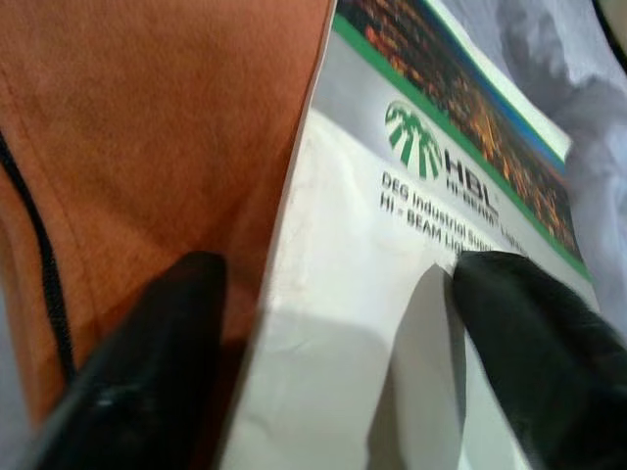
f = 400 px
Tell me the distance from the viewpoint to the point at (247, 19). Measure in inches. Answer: 4.5 in
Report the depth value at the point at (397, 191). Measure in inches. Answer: 4.3 in
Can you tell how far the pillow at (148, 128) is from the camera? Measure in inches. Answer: 4.0 in
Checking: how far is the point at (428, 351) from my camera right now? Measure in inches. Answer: 3.8 in
